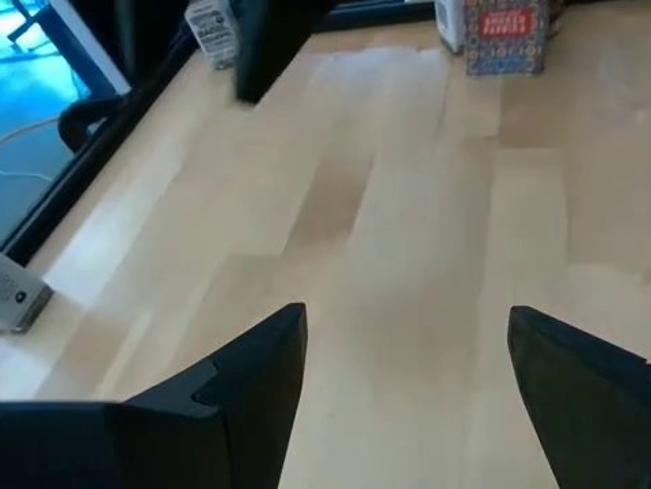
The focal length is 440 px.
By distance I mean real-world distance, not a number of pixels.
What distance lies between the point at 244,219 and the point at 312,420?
0.568ft

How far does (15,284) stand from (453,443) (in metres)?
0.328

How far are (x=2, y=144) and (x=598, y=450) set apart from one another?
348.9 centimetres

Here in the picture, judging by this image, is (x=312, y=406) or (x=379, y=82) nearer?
(x=312, y=406)

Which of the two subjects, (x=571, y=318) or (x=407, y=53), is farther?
(x=407, y=53)

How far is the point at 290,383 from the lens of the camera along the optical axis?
91 mm

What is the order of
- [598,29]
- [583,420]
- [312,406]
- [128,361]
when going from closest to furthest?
[583,420] < [312,406] < [128,361] < [598,29]

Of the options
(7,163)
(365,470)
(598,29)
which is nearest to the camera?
(365,470)

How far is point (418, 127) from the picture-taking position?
360 millimetres

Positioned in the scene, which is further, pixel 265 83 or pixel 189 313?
pixel 189 313

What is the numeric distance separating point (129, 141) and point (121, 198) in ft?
0.300

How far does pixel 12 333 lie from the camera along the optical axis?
352 millimetres

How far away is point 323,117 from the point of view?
0.408 meters

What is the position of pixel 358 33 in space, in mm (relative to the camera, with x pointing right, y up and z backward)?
(37, 233, -485)

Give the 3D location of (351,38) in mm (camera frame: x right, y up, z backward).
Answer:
(30, 225, -480)

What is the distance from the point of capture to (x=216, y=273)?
327 mm

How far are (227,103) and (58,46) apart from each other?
271.0 centimetres

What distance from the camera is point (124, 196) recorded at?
42.3cm

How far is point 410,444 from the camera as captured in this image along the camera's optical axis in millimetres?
215

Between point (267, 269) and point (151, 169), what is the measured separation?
20.0cm

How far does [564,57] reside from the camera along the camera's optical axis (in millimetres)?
361

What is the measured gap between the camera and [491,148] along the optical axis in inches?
12.64

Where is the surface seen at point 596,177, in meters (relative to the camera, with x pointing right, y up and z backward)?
(0.179, 0.044, -0.277)
